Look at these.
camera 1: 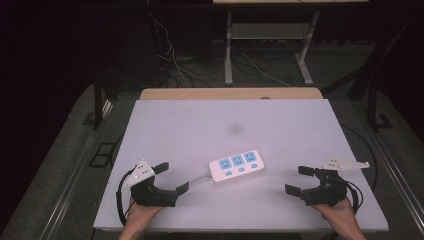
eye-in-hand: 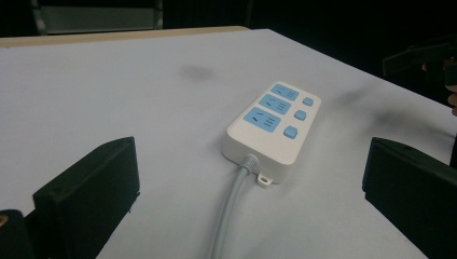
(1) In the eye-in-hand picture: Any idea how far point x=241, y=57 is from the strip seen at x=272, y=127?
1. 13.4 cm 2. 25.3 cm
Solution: 2
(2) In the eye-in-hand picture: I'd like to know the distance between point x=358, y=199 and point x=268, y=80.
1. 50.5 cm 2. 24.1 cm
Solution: 2
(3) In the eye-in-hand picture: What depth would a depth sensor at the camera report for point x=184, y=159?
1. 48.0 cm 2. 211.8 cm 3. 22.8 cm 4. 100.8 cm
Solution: 3
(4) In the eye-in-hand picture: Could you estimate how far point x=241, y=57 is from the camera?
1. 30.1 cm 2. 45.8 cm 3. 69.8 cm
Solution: 2
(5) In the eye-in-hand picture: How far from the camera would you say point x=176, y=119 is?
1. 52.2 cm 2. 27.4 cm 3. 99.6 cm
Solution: 2
